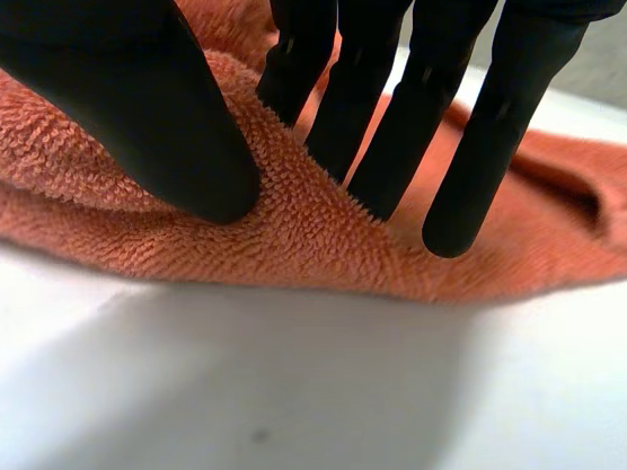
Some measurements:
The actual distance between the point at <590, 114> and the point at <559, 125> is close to 84 millimeters.
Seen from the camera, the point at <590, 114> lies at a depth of 559 millimeters.
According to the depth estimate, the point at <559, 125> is 511 millimeters from the camera.
